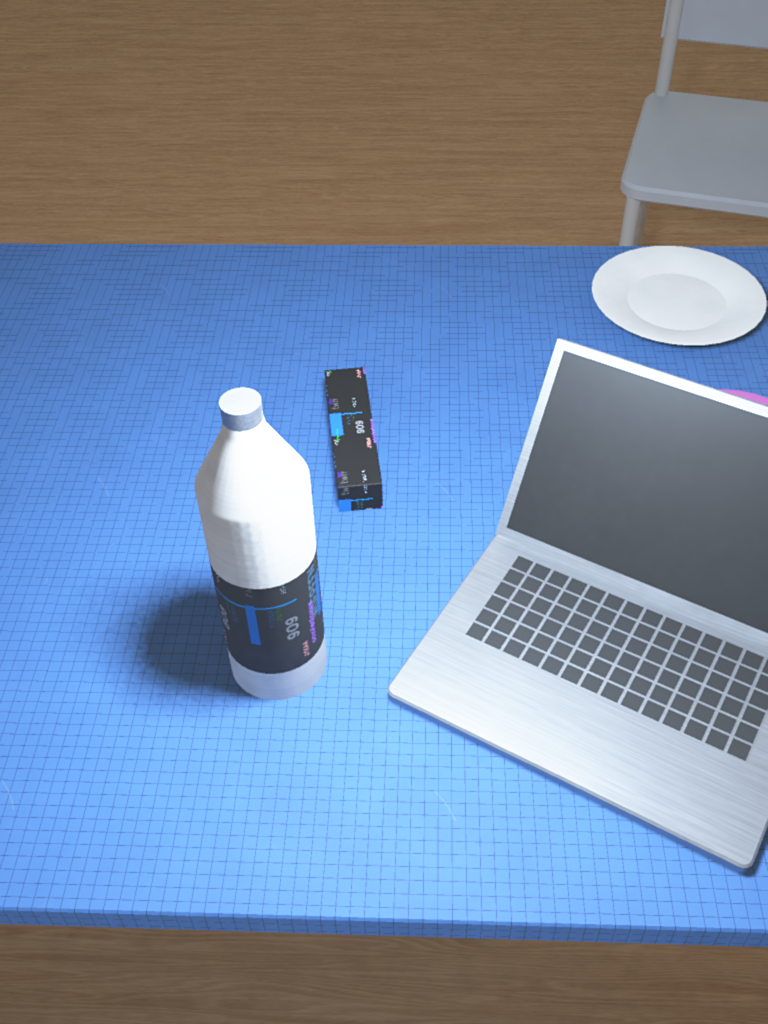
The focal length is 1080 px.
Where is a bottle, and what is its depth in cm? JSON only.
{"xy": [262, 552], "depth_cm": 81.9}
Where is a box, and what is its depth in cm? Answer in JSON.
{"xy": [353, 440], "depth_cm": 114.1}
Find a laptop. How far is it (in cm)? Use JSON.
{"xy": [622, 607], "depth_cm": 101.1}
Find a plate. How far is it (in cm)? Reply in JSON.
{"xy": [679, 295], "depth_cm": 136.8}
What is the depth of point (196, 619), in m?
1.026
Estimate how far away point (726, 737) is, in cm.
91.0
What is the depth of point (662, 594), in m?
1.014
